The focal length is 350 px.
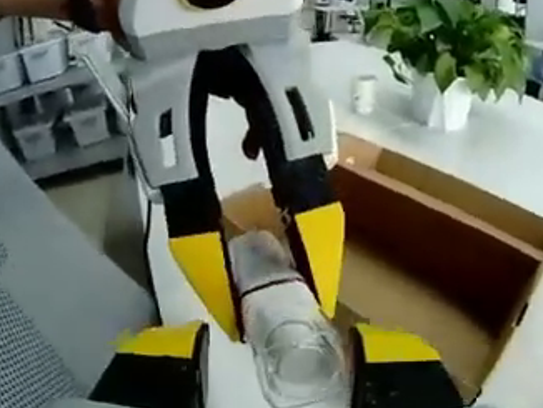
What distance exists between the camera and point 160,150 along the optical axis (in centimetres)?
14.2

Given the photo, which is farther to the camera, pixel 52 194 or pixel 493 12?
pixel 52 194

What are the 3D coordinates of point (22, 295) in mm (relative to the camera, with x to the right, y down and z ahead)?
(-171, 69, 194)

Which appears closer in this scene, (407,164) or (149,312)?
(149,312)

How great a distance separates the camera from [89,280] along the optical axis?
0.276 m

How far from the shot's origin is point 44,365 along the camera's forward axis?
0.590 ft

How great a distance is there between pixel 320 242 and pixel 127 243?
1.724m

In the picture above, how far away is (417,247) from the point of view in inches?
14.08

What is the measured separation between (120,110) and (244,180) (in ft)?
1.821

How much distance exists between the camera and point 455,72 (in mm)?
570

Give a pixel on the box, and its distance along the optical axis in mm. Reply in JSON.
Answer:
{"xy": [463, 248], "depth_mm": 309}

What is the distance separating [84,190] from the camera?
2.121m

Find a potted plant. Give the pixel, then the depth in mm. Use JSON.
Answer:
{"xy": [455, 49], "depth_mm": 562}

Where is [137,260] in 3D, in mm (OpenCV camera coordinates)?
(-633, 281, 1579)

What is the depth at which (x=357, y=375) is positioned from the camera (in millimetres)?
86

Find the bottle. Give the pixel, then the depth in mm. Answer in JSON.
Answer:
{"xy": [290, 345], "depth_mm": 97}

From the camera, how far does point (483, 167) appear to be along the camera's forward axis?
1.827ft

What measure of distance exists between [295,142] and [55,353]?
213mm

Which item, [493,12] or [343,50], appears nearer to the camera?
[493,12]

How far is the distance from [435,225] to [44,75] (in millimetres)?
2427
